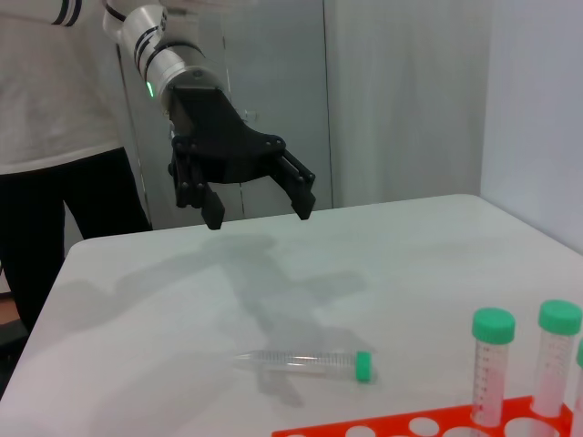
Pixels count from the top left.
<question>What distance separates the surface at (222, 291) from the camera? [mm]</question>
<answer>It's 615 mm away.</answer>
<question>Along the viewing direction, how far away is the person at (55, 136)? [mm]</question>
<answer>It's 1042 mm away.</answer>
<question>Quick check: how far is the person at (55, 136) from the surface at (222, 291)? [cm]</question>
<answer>Approximately 61.3 cm.</answer>
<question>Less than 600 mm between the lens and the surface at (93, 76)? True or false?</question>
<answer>False</answer>
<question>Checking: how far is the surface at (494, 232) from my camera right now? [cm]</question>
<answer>It's roughly 74.4 cm from the lens.</answer>
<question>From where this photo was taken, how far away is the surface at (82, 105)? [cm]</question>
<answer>The depth is 106.6 cm.</answer>
